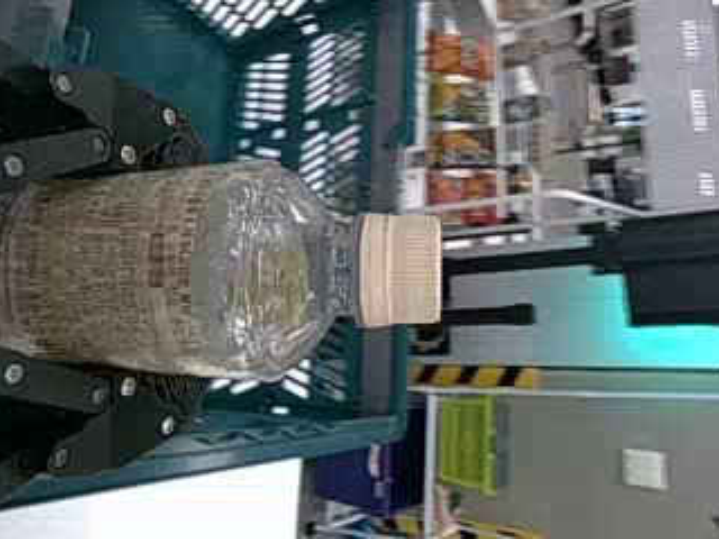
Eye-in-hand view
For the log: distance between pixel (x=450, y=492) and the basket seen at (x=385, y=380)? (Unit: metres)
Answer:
About 1.64 m.
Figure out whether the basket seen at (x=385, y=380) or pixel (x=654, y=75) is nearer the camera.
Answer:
The basket seen at (x=385, y=380) is closer to the camera.
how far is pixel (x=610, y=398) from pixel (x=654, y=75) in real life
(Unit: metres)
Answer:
The distance is about 1.16 m.
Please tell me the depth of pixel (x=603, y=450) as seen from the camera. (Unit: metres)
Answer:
1.79 m or so.
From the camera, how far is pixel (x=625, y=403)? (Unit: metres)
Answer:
1.78 m or so.
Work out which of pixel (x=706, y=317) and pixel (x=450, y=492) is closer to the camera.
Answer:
pixel (x=706, y=317)
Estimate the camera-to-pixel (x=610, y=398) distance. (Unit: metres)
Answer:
1.81 m.
